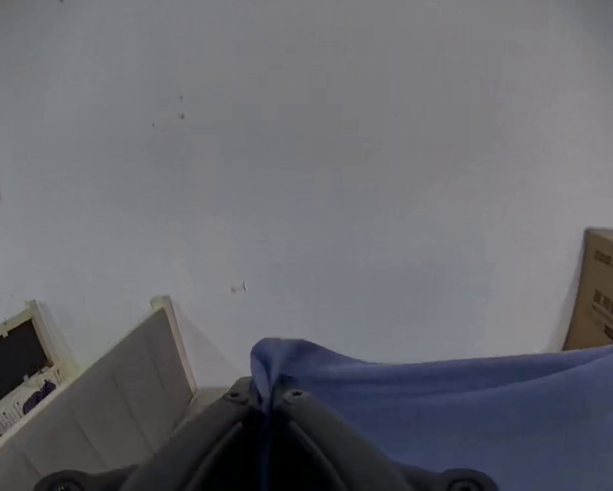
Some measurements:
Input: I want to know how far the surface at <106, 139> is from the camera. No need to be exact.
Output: 771 millimeters.
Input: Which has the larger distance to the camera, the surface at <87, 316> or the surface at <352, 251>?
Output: The surface at <87, 316>.
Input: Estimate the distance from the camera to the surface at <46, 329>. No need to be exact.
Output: 971 millimeters.
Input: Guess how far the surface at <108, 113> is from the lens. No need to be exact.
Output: 748 millimeters.
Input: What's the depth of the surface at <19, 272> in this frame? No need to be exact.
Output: 944 millimeters.
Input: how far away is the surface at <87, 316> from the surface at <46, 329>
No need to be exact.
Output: 389 millimeters.
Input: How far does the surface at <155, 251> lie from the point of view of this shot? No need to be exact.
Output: 853 millimeters.
